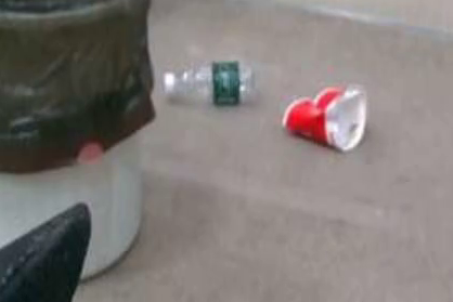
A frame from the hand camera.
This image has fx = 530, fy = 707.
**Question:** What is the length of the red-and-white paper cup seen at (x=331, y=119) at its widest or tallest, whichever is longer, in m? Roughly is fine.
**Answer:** 0.15 meters

